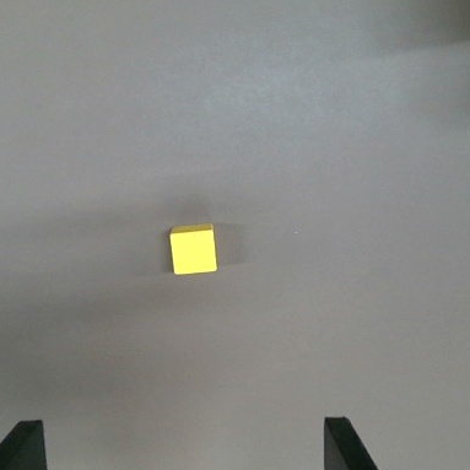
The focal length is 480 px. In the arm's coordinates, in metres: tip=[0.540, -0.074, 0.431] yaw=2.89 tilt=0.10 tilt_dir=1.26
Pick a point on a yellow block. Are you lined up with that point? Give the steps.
Yellow block: pixel (193, 246)
Spot straight below the gripper: (205, 234)
Error right in the image ~ -0.014 m
Error up in the image ~ -0.013 m
Image right, in the arm's axes = (cos(yaw), sin(yaw)) = (cos(2.89), sin(2.89)) = (-0.969, 0.249)
Image up, in the arm's axes = (-sin(yaw), cos(yaw)) = (-0.249, -0.969)
Move = error right * image right + error up * image up = -0.014 * (-0.969, 0.249) + (-0.013) * (-0.249, -0.969) = (0.017, 0.009) m
Goal = tip + move = (0.540, -0.074) + (0.017, 0.009) = (0.557, -0.065) m
Distance to move = sqrt(0.017**2 + 0.009**2) = 0.019 m
Lined up (within 0.02 m)? 0.019 < 0.02, so yes
